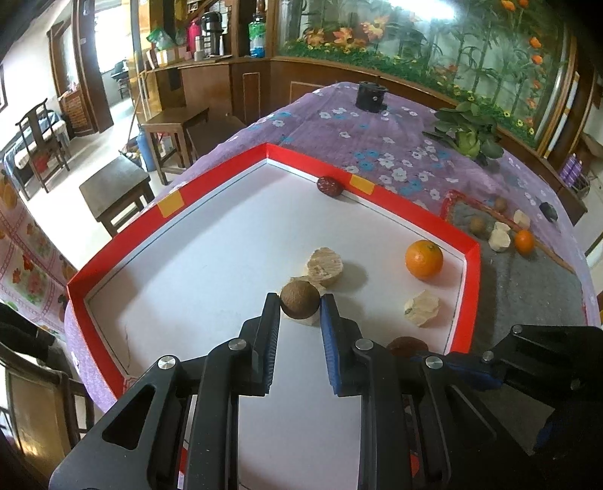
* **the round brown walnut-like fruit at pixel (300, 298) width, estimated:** 0.8 inches
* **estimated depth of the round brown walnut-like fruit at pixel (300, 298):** 4.6 inches
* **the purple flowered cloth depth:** 13.2 inches
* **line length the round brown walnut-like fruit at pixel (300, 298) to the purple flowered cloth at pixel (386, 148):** 12.5 inches
